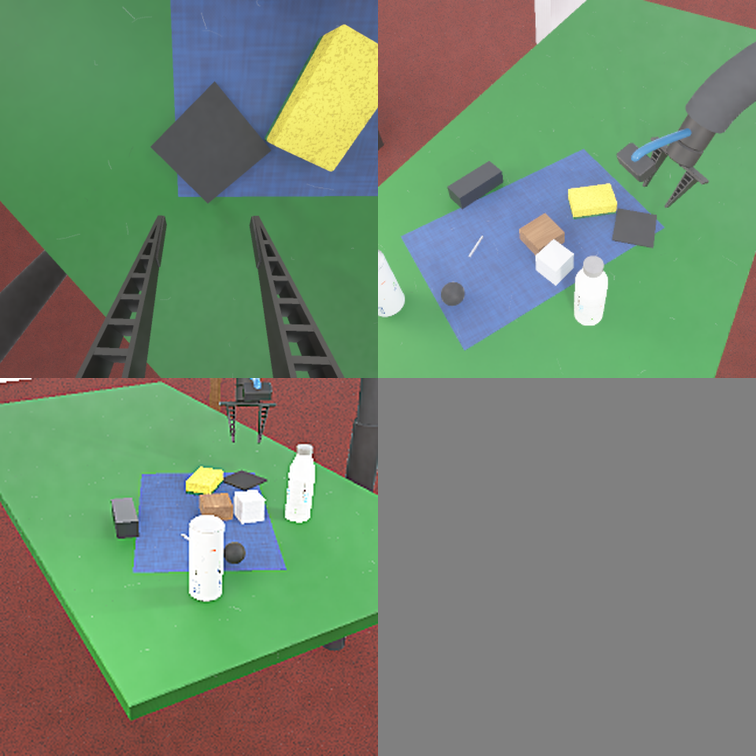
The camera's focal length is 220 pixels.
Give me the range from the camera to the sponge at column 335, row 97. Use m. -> The camera is 0.157 m from the sponge at column 335, row 97.
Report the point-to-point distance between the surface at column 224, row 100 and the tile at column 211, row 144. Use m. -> roughly 0.039 m
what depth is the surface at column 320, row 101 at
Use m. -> Close to 0.158 m.
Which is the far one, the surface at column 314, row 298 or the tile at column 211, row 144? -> That would be the surface at column 314, row 298.
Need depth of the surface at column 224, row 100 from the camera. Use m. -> The surface at column 224, row 100 sits about 0.185 m away.
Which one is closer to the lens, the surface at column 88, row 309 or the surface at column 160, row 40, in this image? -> The surface at column 160, row 40, I think.
